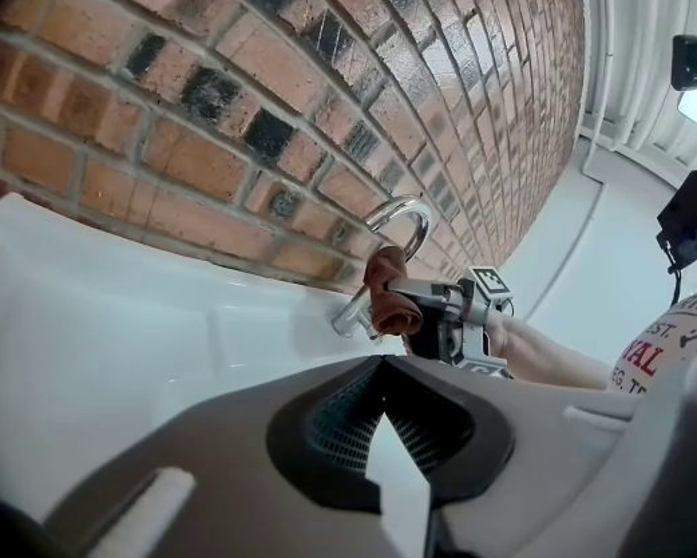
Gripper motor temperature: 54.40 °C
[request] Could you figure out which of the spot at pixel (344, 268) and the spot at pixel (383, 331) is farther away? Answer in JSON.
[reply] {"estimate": "spot at pixel (344, 268)"}
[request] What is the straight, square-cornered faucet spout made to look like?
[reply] The spout is actually curved, with a shiny chrome look.
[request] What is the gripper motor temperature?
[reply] 54.40 °C
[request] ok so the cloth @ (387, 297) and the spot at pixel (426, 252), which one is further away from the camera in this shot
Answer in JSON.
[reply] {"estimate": "spot at pixel (426, 252)"}
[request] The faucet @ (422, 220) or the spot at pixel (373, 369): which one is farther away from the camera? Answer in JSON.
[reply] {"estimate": "faucet @ (422, 220)"}
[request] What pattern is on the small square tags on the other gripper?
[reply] Black and white marker pattern
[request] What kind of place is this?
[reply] It is an indoor sink area beside a wall.
